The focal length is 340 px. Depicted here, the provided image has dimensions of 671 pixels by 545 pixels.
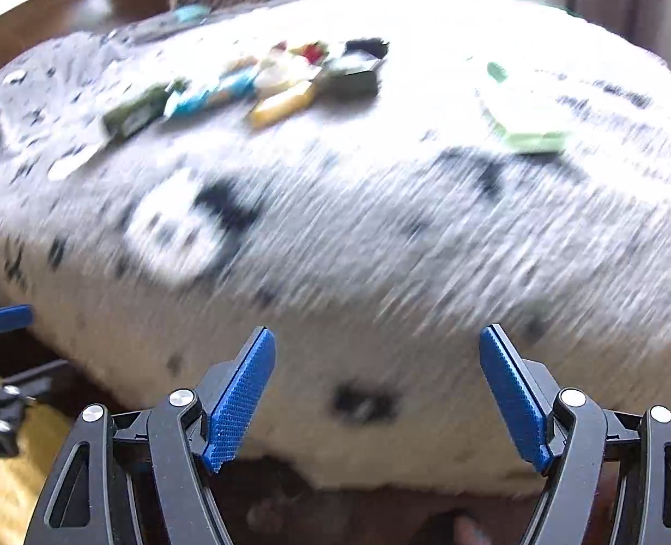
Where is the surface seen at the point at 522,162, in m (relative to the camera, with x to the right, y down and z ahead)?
(0.097, -0.057, 0.150)

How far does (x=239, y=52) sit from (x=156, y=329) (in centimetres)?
48.7

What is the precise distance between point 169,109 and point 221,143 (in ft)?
0.415

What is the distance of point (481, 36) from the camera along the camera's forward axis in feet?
1.190

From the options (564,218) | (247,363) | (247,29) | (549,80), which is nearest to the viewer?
(247,363)

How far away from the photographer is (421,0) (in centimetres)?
65.5

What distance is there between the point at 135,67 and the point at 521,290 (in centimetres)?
91.4

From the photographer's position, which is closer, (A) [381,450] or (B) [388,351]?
(B) [388,351]

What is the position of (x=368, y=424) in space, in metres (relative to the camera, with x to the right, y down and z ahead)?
(0.013, 0.066, 0.135)

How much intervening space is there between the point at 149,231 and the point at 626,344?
0.233 metres

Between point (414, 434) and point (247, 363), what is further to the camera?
point (414, 434)

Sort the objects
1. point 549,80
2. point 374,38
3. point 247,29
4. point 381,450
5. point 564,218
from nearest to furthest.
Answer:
point 564,218 < point 381,450 < point 549,80 < point 374,38 < point 247,29

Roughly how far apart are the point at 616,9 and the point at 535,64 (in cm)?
147.5

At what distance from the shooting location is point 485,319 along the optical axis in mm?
111

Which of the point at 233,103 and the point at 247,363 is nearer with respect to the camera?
the point at 247,363

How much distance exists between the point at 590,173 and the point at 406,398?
0.152 m

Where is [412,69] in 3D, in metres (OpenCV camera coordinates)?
(0.069, -0.192, 0.270)

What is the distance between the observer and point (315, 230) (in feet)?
0.473

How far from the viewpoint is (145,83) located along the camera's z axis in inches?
17.75

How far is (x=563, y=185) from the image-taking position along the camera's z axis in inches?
5.30

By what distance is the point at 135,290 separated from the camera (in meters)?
0.160

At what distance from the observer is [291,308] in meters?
0.134

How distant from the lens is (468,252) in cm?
12.4
